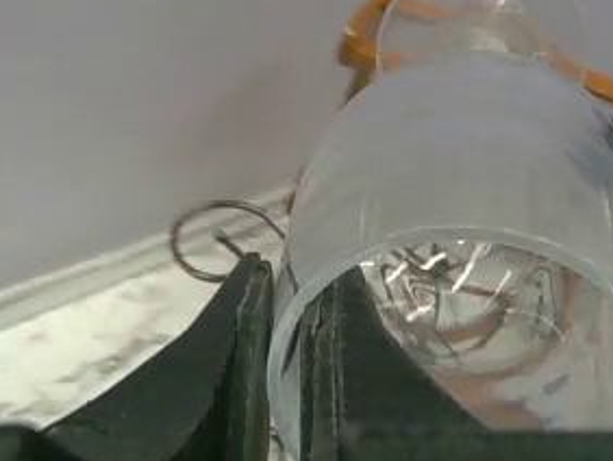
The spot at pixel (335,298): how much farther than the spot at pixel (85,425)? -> About 38 mm.
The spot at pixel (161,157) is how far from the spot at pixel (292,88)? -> I'd say 149 mm.
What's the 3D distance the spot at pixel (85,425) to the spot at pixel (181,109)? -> About 710 mm.
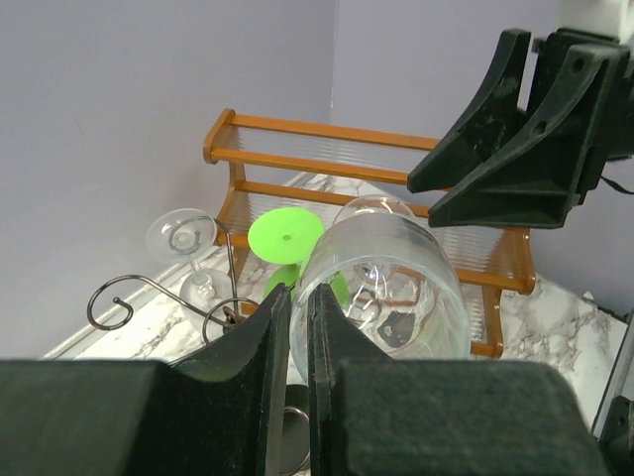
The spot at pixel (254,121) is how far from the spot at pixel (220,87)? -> I'd say 124 mm.
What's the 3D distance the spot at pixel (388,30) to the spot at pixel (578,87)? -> About 637 mm.
